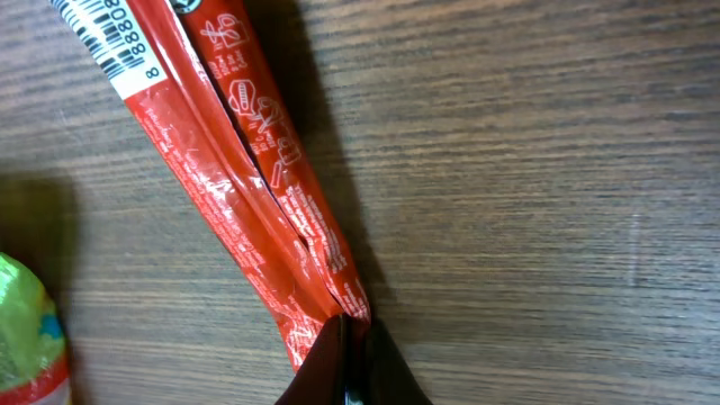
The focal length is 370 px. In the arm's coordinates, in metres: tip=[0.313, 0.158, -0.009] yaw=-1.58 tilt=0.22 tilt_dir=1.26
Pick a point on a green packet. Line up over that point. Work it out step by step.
Green packet: pixel (34, 358)
Where the gripper would land: (359, 323)
Offset right in the image ≈ -0.114 m
Offset up in the image ≈ -0.030 m
Image right, in the arm's axes = (cos(yaw), sin(yaw)) = (cos(-1.58), sin(-1.58)) = (-0.009, -1.000)
Image up, in the arm's axes = (-sin(yaw), cos(yaw)) = (1.000, -0.009)
Move = offset right × image right + offset up × image up = -0.114 × (-0.009, -1.000) + (-0.030) × (1.000, -0.009) = (-0.029, 0.114) m
Target = tip + move = (0.313, 0.158) + (-0.029, 0.114) = (0.284, 0.272) m
Distance to move = √((-0.029)² + 0.114²) = 0.118 m
Lined up before moving (within 0.02 m)? 0.118 ≥ 0.02, so no
